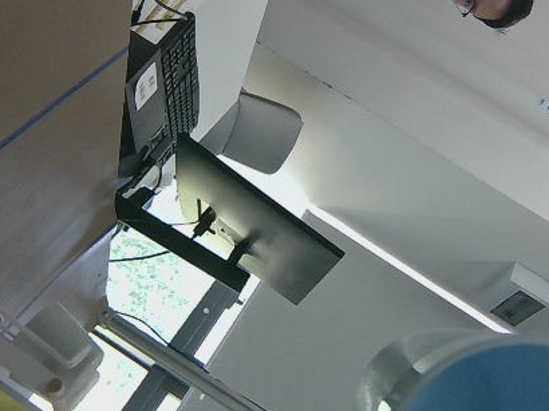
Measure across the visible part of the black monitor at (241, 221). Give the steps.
Physical size ≈ 31.4 cm
Edge pixels: (176, 172), (319, 280)
Size in pixels = √((319 − 176)² + (280 − 172)²) = 179 px
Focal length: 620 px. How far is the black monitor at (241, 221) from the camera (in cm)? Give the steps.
Distance from the camera = focal length × physical size ÷ size in pixels = 620 × 31.4 ÷ 179 = 108.8 cm
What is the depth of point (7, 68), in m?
0.527
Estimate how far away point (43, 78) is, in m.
0.588
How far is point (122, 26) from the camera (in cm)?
67.0
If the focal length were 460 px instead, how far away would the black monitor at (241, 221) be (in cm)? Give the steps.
Distance from the camera = focal length × physical size ÷ size in pixels = 460 × 31.4 ÷ 179 = 80.7 cm
